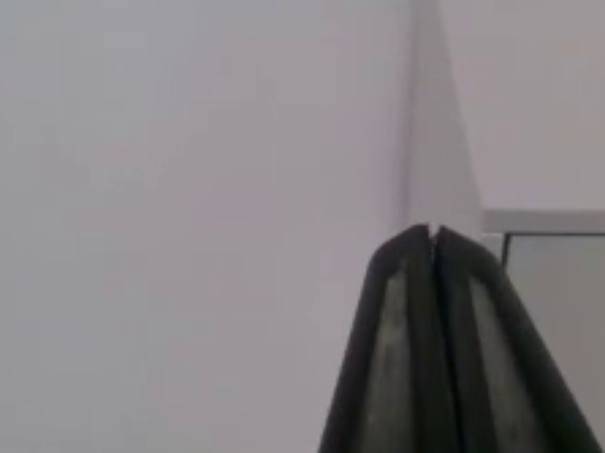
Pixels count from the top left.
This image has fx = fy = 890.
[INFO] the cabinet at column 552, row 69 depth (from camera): 13 inches
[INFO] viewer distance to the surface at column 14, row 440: 27 inches
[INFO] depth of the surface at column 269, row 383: 26 inches
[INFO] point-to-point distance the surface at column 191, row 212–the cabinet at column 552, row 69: 12 inches
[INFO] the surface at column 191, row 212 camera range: 23 inches
